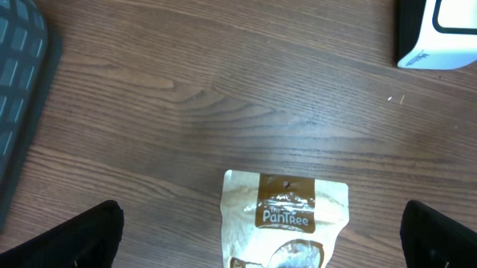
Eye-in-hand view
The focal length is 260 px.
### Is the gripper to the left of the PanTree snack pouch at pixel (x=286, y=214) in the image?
yes

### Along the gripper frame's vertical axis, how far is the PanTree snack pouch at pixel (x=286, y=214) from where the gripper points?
16.1 cm down

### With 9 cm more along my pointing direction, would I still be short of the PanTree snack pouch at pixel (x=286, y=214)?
yes

